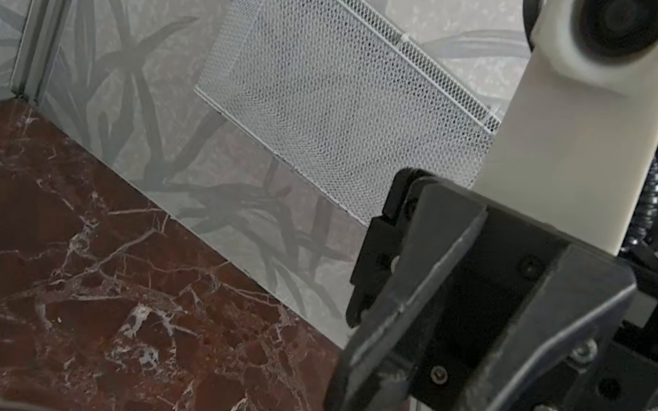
Tell which is farther away: the point at column 347, row 45 or the point at column 157, row 211.
(1) the point at column 347, row 45
(2) the point at column 157, row 211
2
Camera-to-point at column 160, row 348 range?
(1) 90 centimetres
(2) 154 centimetres
(3) 53 centimetres
3
Let me know whether the point at column 632, row 159 is farther from the camera than 9 centimetres.
(1) Yes
(2) No
1
